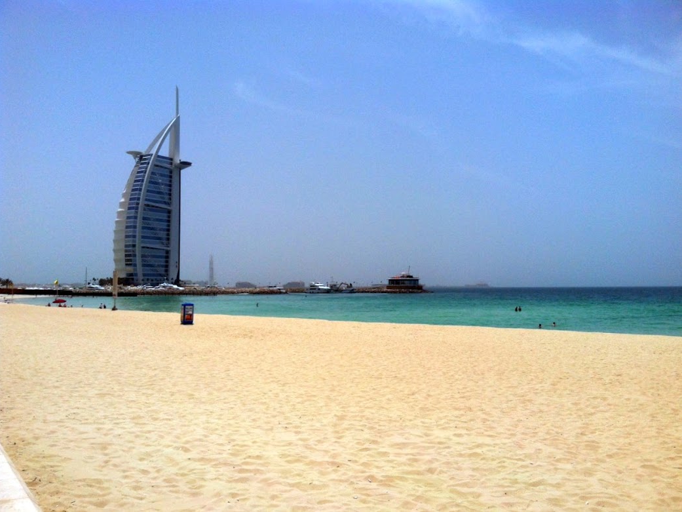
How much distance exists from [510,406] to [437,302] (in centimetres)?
6731

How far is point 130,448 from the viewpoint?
501cm

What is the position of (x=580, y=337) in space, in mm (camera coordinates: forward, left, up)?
(18050, -9089, -3105)

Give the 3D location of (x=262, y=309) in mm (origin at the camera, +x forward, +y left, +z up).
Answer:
(50395, 8347, -5751)

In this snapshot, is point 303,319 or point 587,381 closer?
point 587,381

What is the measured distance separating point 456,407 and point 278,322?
58.5 feet

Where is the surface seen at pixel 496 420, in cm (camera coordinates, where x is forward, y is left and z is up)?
(649, -212, -225)

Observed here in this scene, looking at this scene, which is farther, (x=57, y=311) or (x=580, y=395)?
(x=57, y=311)

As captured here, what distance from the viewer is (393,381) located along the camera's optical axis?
29.6 ft

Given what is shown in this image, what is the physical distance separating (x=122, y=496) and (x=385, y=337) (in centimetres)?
1350

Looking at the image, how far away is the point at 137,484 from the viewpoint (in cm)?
412

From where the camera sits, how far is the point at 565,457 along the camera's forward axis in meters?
5.13

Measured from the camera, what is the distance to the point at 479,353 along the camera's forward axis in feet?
43.0

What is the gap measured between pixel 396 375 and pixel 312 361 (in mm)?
2383

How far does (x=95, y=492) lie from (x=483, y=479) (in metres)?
3.41

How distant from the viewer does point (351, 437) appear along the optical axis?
5592 millimetres

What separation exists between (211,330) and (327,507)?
15869mm

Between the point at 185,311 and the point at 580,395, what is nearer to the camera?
the point at 580,395

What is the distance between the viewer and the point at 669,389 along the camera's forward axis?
8.71 metres

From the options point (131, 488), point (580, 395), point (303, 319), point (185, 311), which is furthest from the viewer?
point (303, 319)

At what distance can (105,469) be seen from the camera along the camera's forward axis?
4395mm

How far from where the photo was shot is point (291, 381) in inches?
346

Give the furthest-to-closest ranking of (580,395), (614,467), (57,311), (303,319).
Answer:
(57,311)
(303,319)
(580,395)
(614,467)
